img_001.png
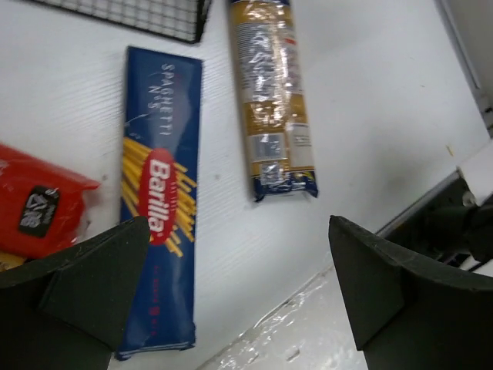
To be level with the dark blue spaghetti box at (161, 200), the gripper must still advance 2.9 inches.
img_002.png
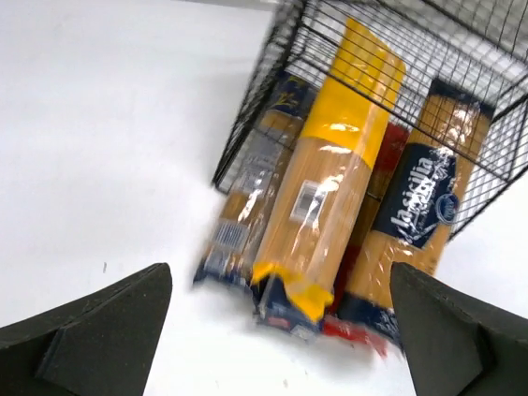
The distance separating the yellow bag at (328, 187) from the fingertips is 7.6 inches.
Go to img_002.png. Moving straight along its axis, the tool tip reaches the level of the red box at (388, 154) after 10.0 inches.
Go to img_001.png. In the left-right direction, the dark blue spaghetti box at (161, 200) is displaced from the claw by 2.7 inches to the left.
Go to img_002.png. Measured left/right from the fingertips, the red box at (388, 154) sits 4.7 inches to the right.
